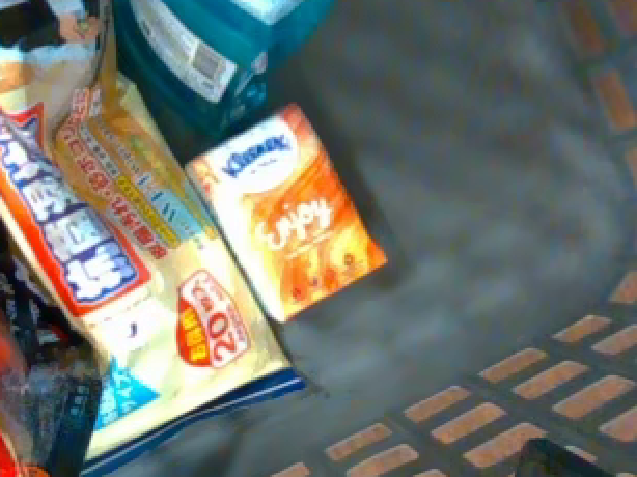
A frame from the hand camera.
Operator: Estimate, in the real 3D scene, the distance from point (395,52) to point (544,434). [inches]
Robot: About 6.5 in
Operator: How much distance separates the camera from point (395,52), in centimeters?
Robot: About 30.5 cm
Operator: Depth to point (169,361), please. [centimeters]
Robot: About 23.2 cm
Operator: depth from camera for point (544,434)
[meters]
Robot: About 0.239 m
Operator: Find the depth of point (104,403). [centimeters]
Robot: About 22.0 cm
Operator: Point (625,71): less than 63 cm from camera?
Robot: Yes
